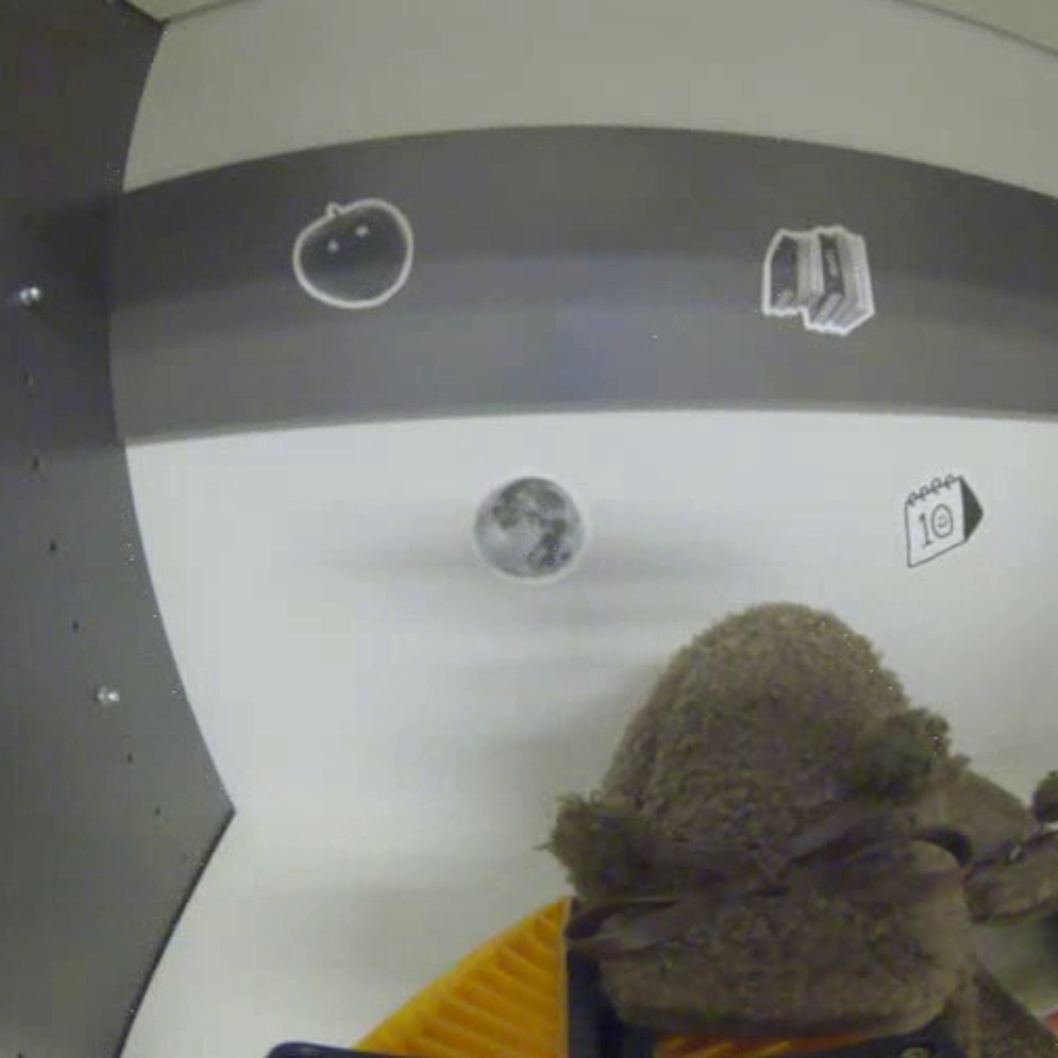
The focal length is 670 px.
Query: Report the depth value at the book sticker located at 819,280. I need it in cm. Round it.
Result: I'd estimate 22 cm.
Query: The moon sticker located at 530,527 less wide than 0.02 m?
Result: No
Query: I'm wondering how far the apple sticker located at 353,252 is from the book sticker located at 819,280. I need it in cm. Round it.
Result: Somewhere around 16 cm.
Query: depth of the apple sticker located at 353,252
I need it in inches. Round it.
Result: Maybe 8 in.
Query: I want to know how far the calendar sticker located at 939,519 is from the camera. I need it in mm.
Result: Estimated at 255 mm.
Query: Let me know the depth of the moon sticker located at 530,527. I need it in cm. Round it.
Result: Estimated at 24 cm.
